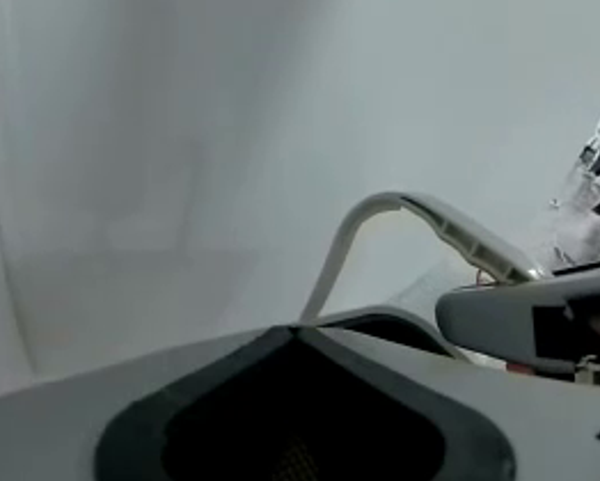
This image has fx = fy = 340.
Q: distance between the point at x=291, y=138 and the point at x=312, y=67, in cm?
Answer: ~8 cm
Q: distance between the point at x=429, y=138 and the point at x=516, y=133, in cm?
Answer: ~24 cm
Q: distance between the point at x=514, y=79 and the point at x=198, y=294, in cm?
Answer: ~56 cm
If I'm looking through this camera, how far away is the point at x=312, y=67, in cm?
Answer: ~30 cm
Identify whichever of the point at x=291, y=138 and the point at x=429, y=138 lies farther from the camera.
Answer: the point at x=429, y=138
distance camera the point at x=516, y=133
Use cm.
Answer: ~55 cm
